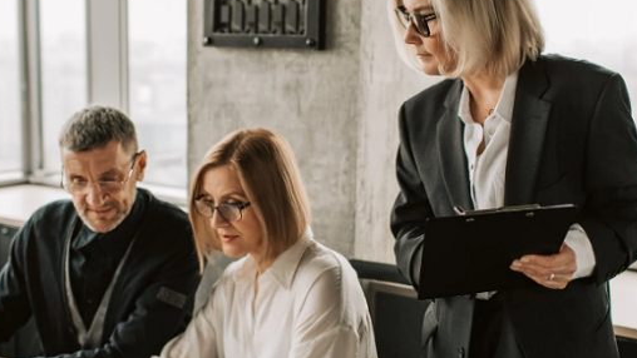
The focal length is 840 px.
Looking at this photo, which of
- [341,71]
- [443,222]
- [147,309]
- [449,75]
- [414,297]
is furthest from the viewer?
[341,71]

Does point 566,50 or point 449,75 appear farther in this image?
point 566,50

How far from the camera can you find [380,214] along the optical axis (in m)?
2.96

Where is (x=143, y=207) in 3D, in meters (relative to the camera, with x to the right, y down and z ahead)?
(-0.46, 0.07, 2.21)

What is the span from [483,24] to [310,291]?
2.14 feet

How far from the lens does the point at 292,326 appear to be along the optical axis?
71.5 inches

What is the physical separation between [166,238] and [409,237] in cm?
70

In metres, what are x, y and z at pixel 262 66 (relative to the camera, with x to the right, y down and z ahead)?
(-0.21, -0.43, 3.20)

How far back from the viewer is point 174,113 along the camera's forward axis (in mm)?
3931

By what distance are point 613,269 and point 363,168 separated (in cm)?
147

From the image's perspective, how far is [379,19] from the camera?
2.91m

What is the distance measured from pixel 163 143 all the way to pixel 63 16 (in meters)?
0.90

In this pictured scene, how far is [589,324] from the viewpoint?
1.63m

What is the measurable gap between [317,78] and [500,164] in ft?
4.86

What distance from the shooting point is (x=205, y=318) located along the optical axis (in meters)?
1.94

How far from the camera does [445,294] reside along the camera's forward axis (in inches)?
59.8

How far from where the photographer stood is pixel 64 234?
2.25 m

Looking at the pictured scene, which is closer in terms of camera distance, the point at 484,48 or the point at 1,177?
the point at 484,48

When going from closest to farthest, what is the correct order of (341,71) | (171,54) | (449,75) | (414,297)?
(449,75), (414,297), (341,71), (171,54)

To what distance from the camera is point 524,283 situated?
5.15 ft

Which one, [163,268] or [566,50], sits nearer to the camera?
[163,268]

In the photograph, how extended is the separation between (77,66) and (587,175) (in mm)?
3215

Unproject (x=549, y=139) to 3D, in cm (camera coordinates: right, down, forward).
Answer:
(44, -7, 161)
